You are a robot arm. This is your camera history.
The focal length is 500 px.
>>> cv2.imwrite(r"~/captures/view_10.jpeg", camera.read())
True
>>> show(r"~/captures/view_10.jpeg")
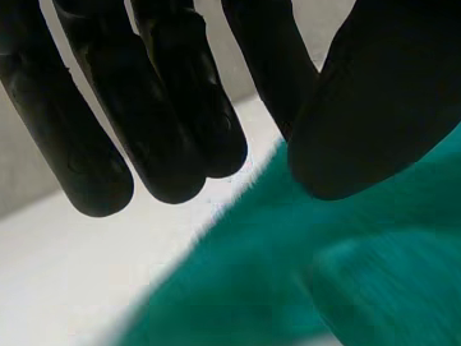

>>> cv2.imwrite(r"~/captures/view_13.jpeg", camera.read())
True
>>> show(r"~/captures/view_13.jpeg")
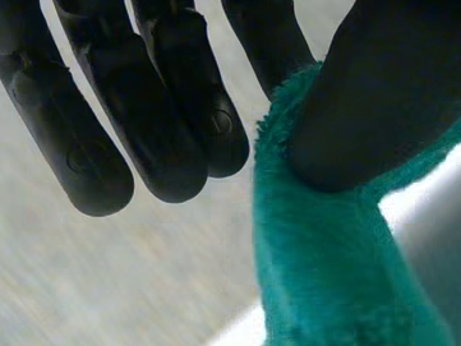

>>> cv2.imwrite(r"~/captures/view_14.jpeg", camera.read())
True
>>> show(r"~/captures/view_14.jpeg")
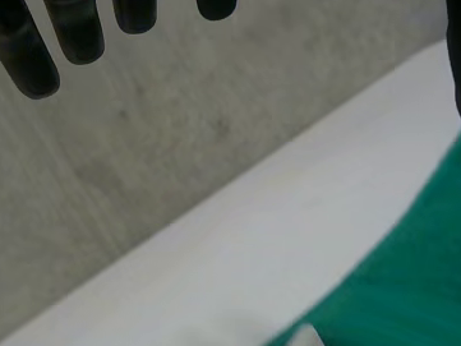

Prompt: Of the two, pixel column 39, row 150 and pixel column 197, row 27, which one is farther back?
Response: pixel column 197, row 27

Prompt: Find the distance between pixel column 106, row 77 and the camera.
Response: 24.8 inches

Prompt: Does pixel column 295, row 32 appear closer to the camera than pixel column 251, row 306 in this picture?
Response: no

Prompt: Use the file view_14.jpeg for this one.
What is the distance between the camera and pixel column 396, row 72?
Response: 32.8 inches

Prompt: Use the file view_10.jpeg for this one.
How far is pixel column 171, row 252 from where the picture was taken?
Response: 16.8 inches

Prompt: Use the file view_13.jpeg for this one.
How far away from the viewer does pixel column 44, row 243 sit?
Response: 23.4 inches

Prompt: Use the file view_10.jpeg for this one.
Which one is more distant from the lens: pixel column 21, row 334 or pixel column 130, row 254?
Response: pixel column 130, row 254

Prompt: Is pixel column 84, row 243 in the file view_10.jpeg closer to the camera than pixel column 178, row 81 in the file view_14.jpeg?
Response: yes

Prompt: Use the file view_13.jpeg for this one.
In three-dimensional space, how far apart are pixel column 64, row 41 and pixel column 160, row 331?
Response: 14.5 inches

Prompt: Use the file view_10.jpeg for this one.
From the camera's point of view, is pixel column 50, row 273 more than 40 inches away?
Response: no

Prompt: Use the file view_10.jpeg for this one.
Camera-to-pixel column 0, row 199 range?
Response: 23.0 inches

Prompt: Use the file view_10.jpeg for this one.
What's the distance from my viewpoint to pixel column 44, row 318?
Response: 15.4 inches

